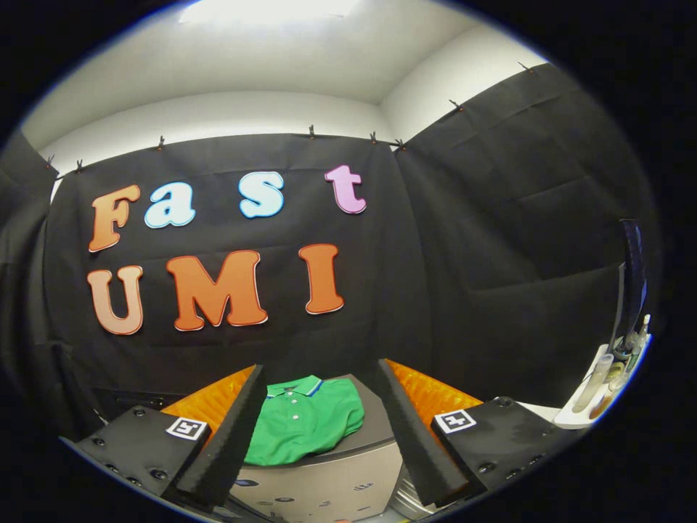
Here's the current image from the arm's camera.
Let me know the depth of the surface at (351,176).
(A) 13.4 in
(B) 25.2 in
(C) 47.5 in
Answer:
(C) 47.5 in
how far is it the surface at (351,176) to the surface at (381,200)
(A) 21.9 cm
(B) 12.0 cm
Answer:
(A) 21.9 cm
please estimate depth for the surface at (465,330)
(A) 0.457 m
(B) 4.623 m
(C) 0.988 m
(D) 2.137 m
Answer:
(C) 0.988 m
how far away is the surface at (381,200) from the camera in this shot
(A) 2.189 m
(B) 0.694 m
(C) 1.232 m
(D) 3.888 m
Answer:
(C) 1.232 m
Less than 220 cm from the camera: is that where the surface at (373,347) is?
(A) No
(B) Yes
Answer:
(B) Yes
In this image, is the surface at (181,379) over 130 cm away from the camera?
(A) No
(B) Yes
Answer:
(A) No
